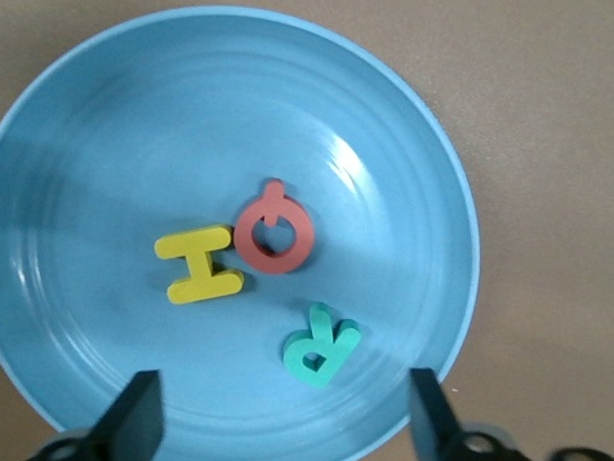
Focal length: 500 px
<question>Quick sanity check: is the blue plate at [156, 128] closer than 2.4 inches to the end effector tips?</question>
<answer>No.</answer>
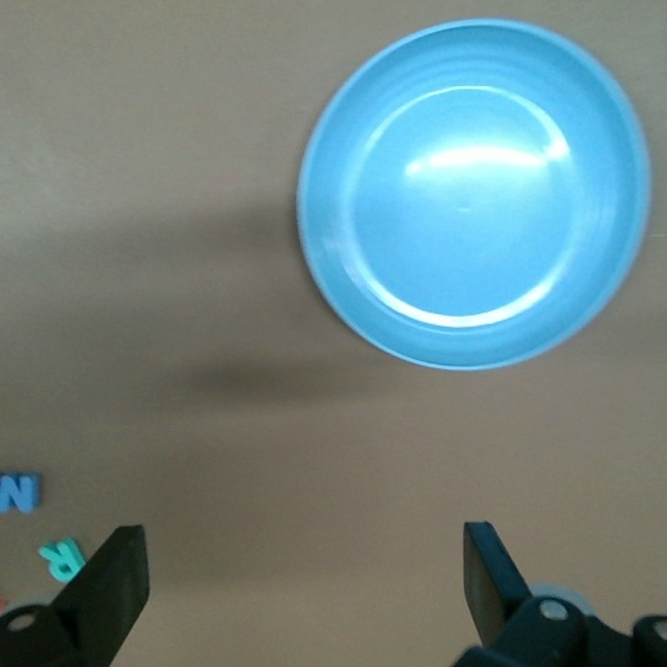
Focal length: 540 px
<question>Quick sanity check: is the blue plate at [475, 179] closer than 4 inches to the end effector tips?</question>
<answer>No.</answer>
